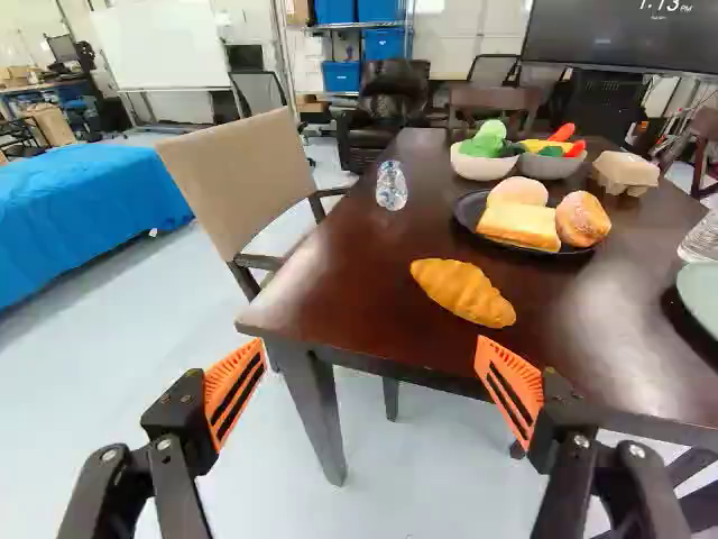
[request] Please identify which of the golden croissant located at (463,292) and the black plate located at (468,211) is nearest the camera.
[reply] The golden croissant.
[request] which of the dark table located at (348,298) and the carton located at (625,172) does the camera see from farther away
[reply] The carton.
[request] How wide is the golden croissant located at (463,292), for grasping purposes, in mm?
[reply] Around 63 mm.
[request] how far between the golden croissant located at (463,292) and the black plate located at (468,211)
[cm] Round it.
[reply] Around 28 cm.
